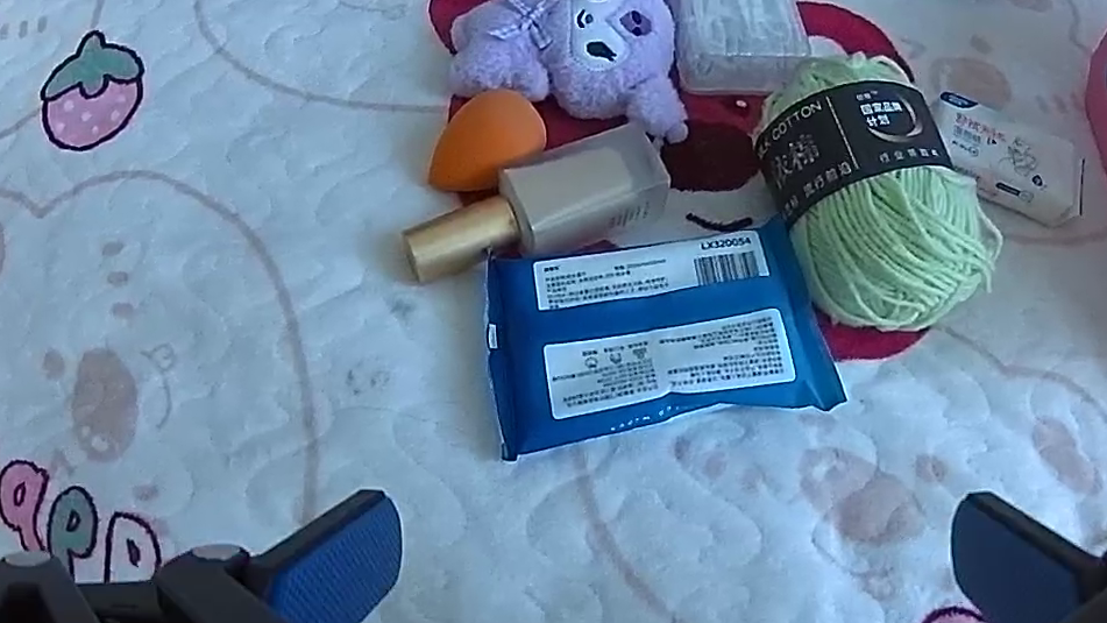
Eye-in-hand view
<question>Let me know the length of the bottle located at x=573, y=196.
a: 2 centimetres
b: 11 centimetres
c: 5 centimetres
d: 23 centimetres</question>
<answer>b</answer>
<question>What is the true 3D distance from the bottle located at x=573, y=196 to the bed cover located at x=100, y=301?
a: 21 centimetres
b: 34 centimetres
c: 13 centimetres</question>
<answer>a</answer>
<question>Give your best guess for how wide the bottle located at x=573, y=196 is.
a: 5 centimetres
b: 7 centimetres
c: 4 centimetres
d: 11 centimetres</question>
<answer>c</answer>
